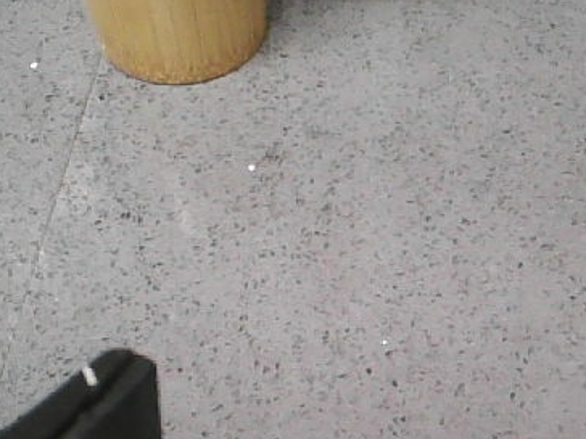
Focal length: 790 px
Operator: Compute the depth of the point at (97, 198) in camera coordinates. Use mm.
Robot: Somewhere near 332 millimetres.
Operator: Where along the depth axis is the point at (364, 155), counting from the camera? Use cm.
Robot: Roughly 33.9 centimetres from the viewpoint.
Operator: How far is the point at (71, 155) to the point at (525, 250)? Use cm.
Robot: 19.2 centimetres or so.
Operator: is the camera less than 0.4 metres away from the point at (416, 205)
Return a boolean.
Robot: True
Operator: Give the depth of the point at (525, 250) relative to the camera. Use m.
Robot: Roughly 0.309 metres.
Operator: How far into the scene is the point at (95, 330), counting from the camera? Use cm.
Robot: Its depth is about 29.9 centimetres.
